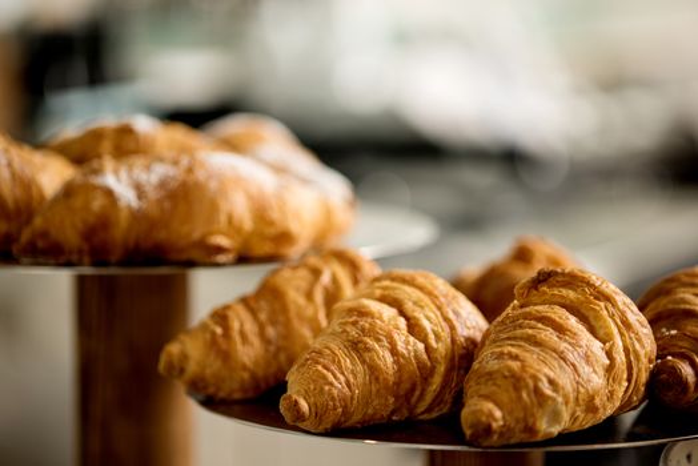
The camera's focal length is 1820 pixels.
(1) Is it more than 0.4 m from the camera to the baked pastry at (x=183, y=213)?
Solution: yes
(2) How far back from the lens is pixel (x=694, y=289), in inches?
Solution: That's 29.2 in.
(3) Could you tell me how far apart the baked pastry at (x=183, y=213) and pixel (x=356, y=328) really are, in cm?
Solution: About 20.0 cm, straight-line.
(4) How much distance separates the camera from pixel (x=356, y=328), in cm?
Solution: It's roughly 70.8 cm from the lens.
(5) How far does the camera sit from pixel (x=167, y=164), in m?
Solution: Approximately 0.906 m.
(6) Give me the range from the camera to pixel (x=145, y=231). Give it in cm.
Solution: Approximately 87.4 cm.
